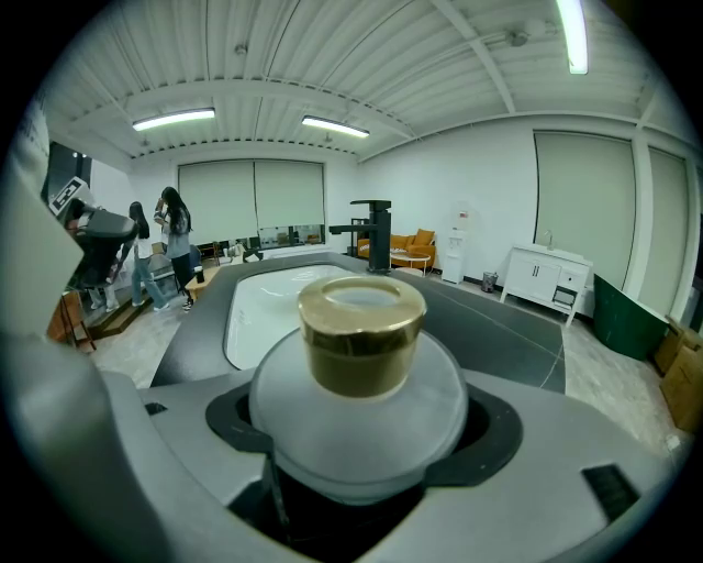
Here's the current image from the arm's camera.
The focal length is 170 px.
Question: Which one's nearer, the surface at (491, 287) or the surface at (301, 140)?
a) the surface at (301, 140)
b) the surface at (491, 287)
Answer: b

Question: Would you say the surface at (460, 258) or the surface at (413, 187) is farther from the camera?
a) the surface at (460, 258)
b) the surface at (413, 187)
Answer: b

Question: Which of the surface at (469, 278) and the surface at (298, 157) is at the greater distance from the camera?
a) the surface at (298, 157)
b) the surface at (469, 278)
Answer: a

Question: Give me the range from the camera to the surface at (246, 170).
a) 2.99 m
b) 2.05 m
Answer: a

